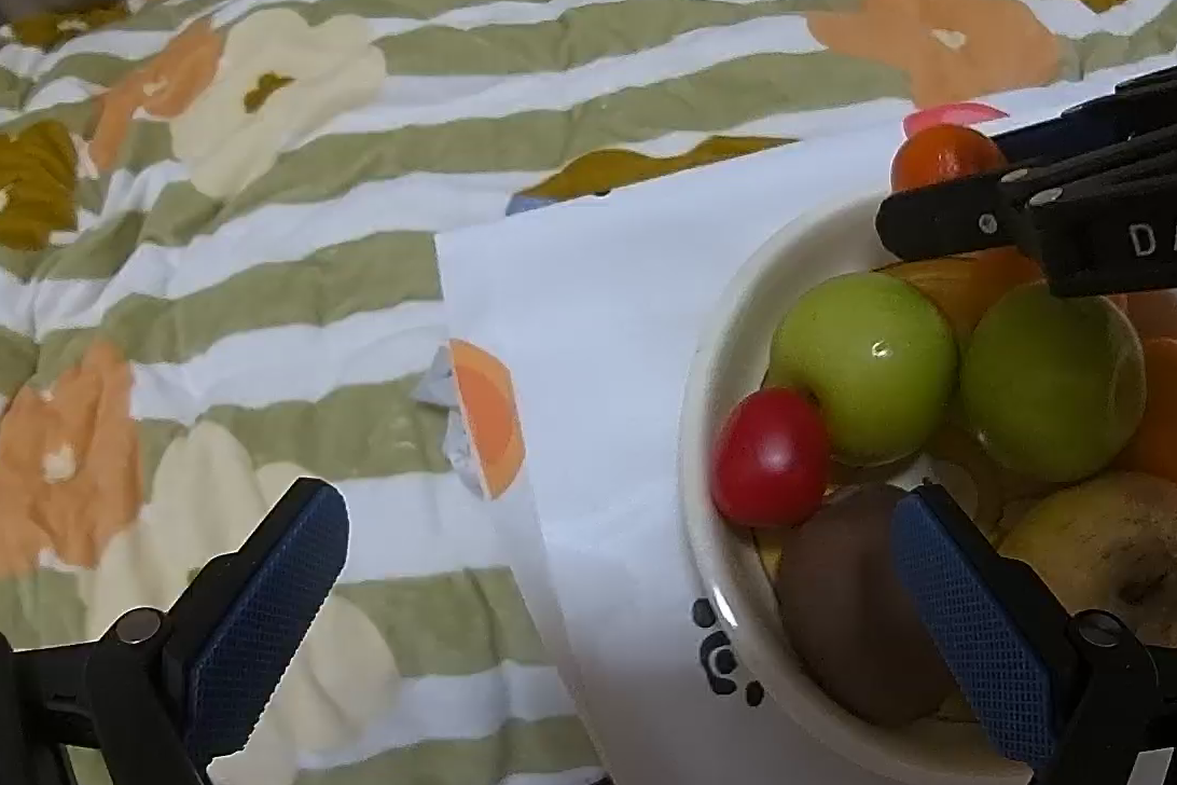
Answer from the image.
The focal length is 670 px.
1. Quick one: is the red fruit near x=769, y=457 under 1.2 cm wide?
A) No B) Yes
A
2. For the log: distance between the brown fruit near x=854, y=630 and the red fruit near x=769, y=457?
A) 10 cm B) 5 cm
B
